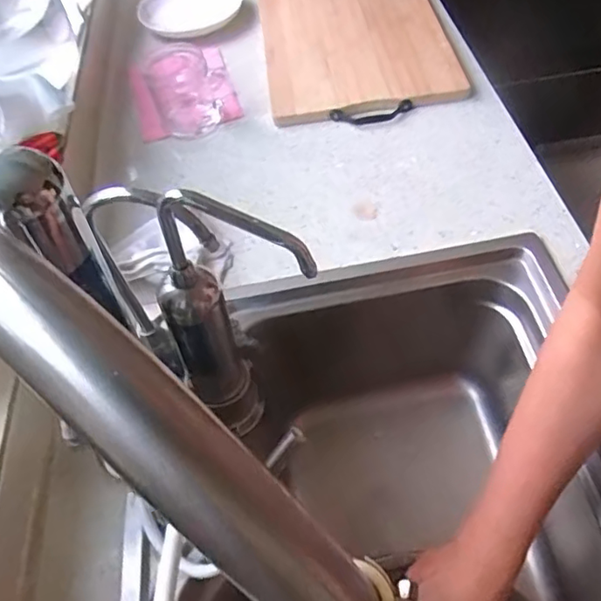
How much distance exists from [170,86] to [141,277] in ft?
1.08

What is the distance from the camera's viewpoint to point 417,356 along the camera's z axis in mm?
699

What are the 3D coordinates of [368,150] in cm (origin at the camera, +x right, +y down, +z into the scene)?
(9.0, -19.8, 75.1)

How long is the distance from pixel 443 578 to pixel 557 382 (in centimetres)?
18.9

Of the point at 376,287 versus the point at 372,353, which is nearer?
the point at 376,287

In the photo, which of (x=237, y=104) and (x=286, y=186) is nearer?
(x=286, y=186)

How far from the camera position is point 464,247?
621mm

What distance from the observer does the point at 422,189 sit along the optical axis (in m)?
0.69

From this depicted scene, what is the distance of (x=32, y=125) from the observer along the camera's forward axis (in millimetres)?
680

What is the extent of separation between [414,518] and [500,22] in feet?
4.58

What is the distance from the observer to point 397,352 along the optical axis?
2.264 feet

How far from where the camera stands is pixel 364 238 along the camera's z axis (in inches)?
25.75

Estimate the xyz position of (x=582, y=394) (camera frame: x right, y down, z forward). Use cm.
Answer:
(20.2, 6.8, 40.4)

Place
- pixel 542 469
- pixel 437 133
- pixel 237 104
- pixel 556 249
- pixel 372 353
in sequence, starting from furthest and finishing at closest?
pixel 237 104 > pixel 437 133 > pixel 372 353 > pixel 556 249 > pixel 542 469

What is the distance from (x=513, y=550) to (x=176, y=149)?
24.78 inches

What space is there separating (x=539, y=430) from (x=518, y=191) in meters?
0.34

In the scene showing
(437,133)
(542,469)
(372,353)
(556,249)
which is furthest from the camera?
(437,133)

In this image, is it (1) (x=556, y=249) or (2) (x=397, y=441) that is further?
(2) (x=397, y=441)

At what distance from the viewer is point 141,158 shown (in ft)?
2.61

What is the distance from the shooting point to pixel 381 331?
0.66 metres

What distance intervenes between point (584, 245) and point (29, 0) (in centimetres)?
76.5

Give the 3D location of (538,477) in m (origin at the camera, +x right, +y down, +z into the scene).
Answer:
(0.180, 0.134, 0.432)

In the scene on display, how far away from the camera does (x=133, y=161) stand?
0.80 metres
